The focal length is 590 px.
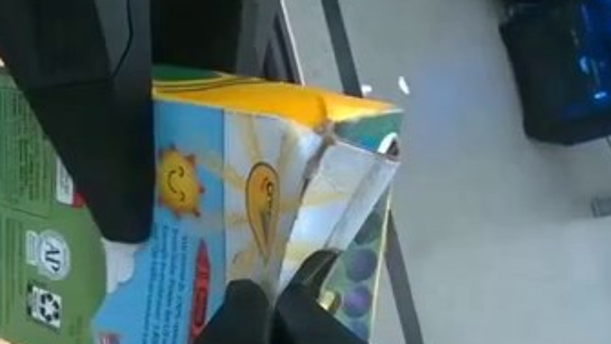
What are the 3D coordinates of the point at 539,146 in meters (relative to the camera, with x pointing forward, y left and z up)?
(2.371, -0.860, 0.090)

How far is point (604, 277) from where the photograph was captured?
8.046ft

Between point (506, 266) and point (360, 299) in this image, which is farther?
point (506, 266)

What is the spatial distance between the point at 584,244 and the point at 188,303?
2.558 meters

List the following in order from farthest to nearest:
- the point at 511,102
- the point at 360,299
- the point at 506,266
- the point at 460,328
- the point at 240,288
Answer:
the point at 511,102, the point at 506,266, the point at 460,328, the point at 360,299, the point at 240,288

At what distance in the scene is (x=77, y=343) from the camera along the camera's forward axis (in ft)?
0.427

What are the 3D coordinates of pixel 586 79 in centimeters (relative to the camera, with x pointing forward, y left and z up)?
(219.9, -94.7, 31.3)

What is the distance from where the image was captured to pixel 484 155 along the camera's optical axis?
2.123 metres

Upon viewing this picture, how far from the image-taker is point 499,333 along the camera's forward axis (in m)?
1.952

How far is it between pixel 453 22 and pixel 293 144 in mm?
2211

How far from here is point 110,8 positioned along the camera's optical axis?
0.100 metres

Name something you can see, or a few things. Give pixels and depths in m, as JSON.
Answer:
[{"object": "crayon box", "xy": [170, 239], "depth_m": 0.114}]

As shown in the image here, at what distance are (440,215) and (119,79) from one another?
73.02 inches

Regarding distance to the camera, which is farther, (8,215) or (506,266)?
(506,266)

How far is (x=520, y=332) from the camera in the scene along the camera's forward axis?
2.031 metres

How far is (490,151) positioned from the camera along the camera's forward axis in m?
2.152

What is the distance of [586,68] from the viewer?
2.198 m

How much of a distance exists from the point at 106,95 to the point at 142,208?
23 millimetres
